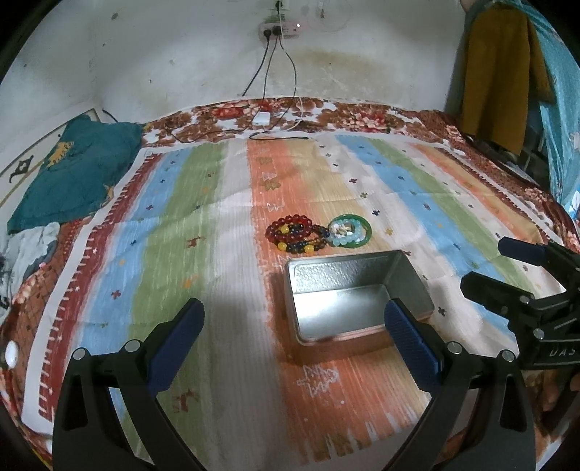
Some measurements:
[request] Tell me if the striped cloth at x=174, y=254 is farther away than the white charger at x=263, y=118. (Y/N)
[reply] N
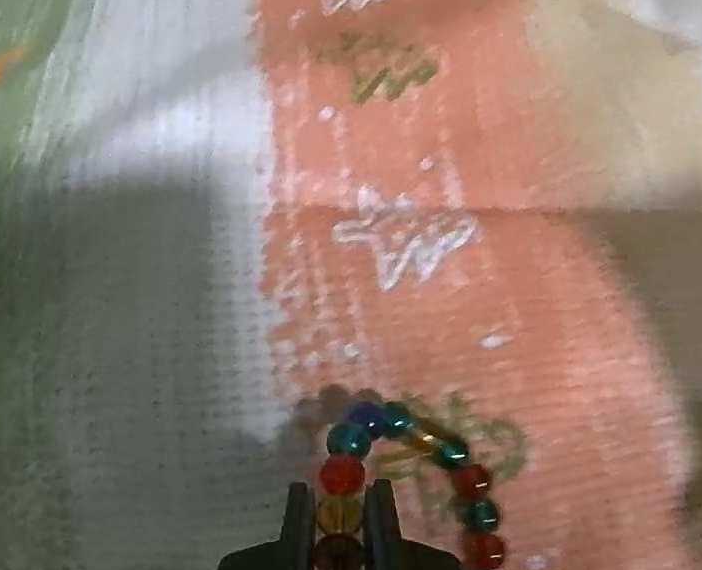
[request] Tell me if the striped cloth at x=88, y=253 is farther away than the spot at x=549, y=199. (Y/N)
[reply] N
